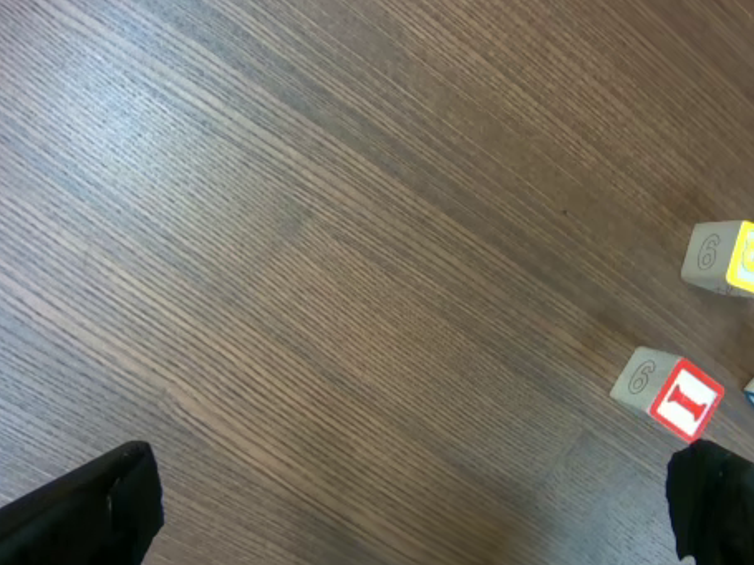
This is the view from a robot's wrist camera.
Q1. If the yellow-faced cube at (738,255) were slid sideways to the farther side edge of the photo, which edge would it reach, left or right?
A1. left

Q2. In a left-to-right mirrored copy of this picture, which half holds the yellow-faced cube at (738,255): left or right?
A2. left

